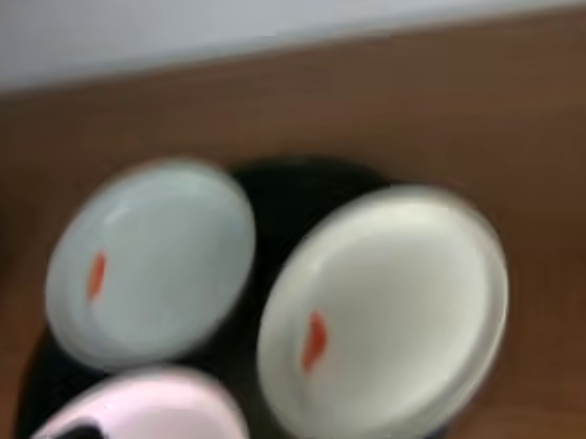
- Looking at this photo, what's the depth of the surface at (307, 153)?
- About 0.570 metres
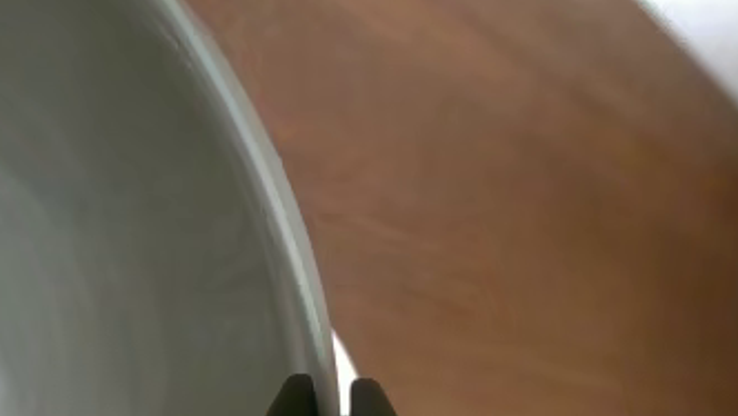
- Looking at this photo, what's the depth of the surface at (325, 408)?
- About 0.087 metres
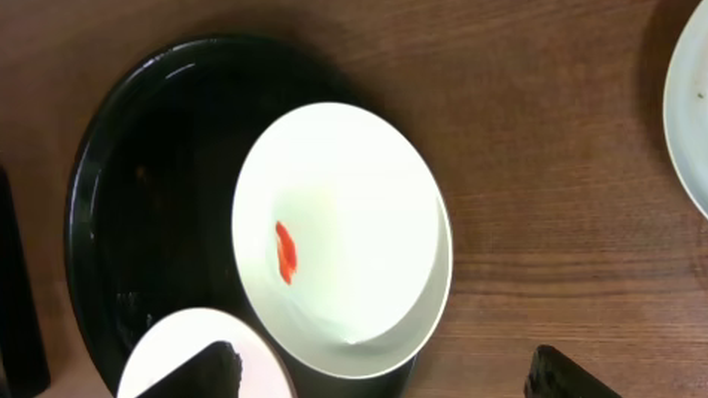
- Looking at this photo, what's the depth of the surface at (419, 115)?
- About 0.335 metres
